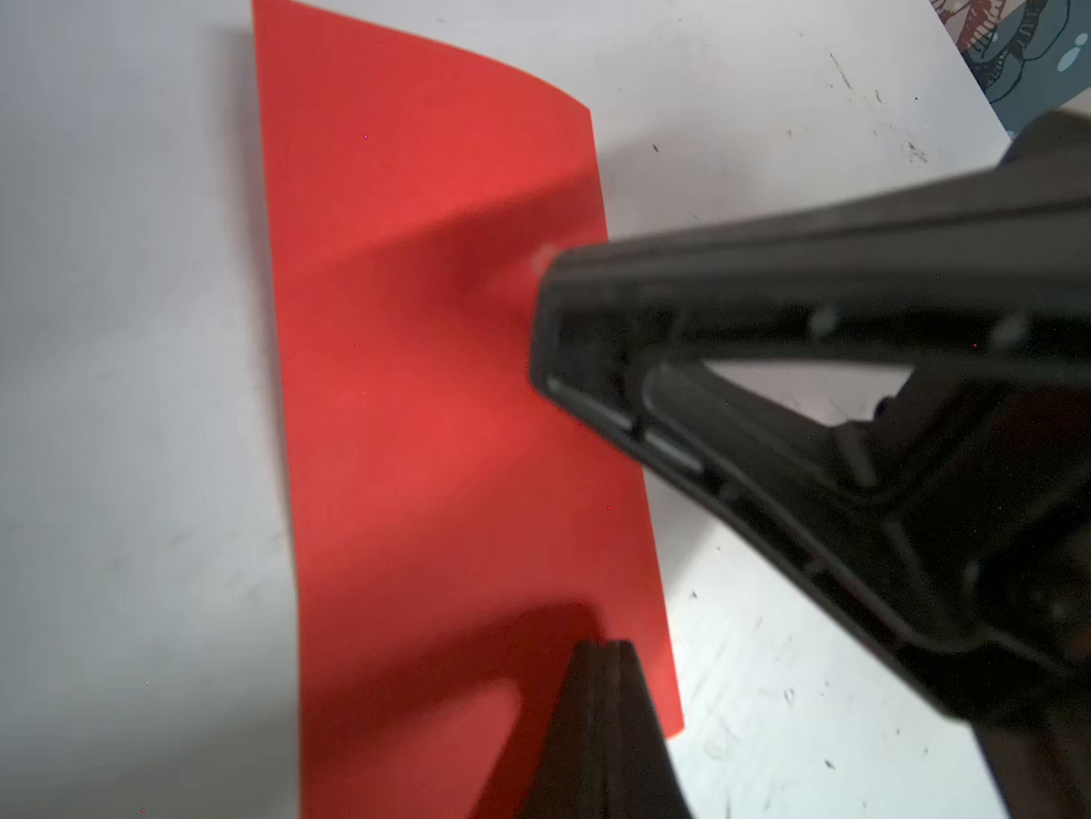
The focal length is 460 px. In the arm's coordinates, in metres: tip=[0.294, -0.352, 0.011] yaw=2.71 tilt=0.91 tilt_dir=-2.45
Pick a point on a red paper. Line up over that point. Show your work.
Red paper: at (473, 530)
Where the gripper would land: (597, 655)
Error right in the picture ≈ -0.029 m
Error up in the picture ≈ 0.024 m
Picture right, in the arm's axes = (cos(yaw), sin(yaw)) = (cos(2.71), sin(2.71)) = (-0.908, 0.418)
Picture up, in the arm's axes = (-sin(yaw), cos(yaw)) = (-0.418, -0.908)
Move = error right × picture right + error up × picture up = -0.029 × (-0.908, 0.418) + 0.024 × (-0.418, -0.908) = (0.016, -0.034) m
Goal = tip + move = (0.294, -0.352) + (0.016, -0.034) = (0.310, -0.386) m
Length of the move = √(0.016² + (-0.034)²) = 0.038 m
Lined up before the move (within 0.02 m)? 0.038 ≥ 0.02, so no
